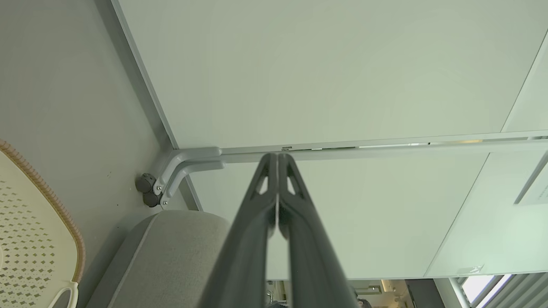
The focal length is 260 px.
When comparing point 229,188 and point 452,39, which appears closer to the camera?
point 452,39

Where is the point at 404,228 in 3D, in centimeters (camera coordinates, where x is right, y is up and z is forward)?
(62.4, -35.4, 124.8)

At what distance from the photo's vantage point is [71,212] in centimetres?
58.4

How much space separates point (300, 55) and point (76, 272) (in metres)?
0.703

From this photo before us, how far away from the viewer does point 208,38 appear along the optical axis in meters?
0.708

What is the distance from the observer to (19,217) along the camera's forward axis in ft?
1.291

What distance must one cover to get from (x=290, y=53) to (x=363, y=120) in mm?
339

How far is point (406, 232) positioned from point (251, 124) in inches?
37.28

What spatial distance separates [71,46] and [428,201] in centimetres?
135.9

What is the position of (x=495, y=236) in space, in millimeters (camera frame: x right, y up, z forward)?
(1121, -419, 1293)

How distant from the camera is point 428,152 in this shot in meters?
0.945

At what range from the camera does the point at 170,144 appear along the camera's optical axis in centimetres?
104.2

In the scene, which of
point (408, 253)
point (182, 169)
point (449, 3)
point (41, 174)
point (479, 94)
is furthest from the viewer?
point (408, 253)

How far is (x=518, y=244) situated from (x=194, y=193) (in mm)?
1672

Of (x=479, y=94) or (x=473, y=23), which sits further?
(x=479, y=94)

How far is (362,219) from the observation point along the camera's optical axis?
3.976 feet

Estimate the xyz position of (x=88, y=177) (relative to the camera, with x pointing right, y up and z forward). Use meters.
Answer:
(-0.467, -0.061, 0.639)

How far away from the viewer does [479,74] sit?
74.3 cm

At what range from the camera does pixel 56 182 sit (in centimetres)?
54.5

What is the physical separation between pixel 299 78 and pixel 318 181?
17.87 inches

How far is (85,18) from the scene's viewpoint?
635mm

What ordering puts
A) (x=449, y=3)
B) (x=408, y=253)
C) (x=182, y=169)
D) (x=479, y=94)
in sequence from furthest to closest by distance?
(x=408, y=253), (x=182, y=169), (x=479, y=94), (x=449, y=3)

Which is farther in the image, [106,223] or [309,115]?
[309,115]
